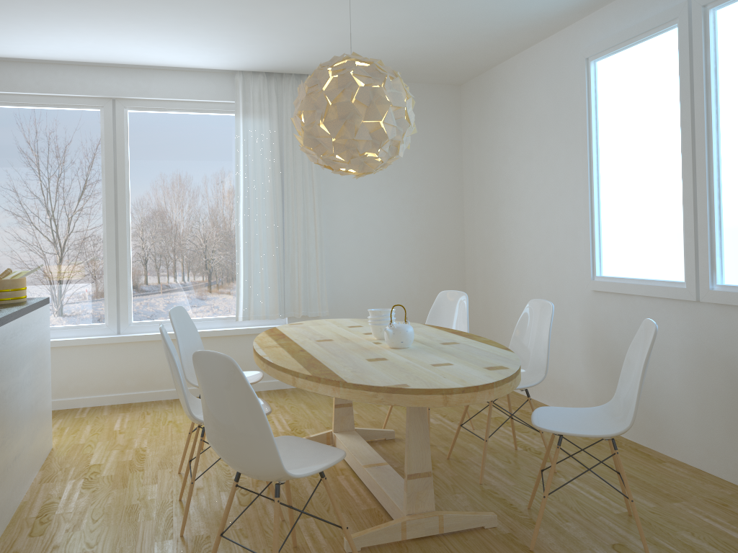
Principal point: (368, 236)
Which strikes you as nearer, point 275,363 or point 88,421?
point 275,363

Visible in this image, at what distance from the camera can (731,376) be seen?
318 centimetres

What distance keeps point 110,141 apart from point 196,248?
3.60 feet

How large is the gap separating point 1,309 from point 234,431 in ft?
5.94

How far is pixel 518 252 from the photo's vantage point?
509cm

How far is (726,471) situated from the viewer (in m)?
3.22

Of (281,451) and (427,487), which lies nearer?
(281,451)

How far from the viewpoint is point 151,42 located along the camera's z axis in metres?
4.54

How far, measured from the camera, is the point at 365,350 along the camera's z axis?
10.1 ft

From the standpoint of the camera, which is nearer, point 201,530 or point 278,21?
point 201,530

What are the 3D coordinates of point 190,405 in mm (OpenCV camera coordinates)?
(-858, 813, 3069)

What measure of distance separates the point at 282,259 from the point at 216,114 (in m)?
1.36

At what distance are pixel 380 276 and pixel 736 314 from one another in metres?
3.13

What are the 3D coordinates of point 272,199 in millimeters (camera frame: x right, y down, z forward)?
(-817, -308, 5375)

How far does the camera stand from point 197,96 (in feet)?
17.4

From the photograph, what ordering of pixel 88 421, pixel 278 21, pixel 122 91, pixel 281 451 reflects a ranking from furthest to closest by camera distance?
pixel 122 91 > pixel 88 421 > pixel 278 21 > pixel 281 451

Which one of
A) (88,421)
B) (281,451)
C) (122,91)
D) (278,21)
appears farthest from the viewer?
(122,91)

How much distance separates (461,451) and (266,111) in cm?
319

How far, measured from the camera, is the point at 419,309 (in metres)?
5.87

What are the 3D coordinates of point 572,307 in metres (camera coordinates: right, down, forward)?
(1.41, 0.49, 4.42)

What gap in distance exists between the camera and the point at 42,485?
338 centimetres

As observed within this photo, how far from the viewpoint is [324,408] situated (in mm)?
4800

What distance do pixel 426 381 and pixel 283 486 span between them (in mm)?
1355
